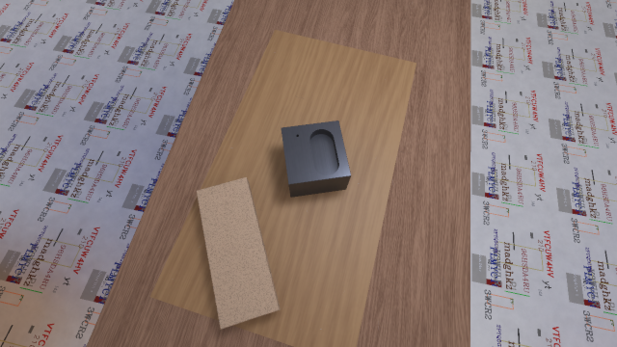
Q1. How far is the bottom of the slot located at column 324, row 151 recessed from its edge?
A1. ~0.7 in.

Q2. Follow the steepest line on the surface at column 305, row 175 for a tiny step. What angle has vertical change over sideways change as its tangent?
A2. ~0°.

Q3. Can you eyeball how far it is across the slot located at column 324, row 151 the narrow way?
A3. ~1.7 in.

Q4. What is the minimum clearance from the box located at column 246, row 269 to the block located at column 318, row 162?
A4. ~2.6 in.

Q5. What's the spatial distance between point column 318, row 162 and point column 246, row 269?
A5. ~8.3 in.

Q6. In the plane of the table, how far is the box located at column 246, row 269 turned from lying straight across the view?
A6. ~73°.

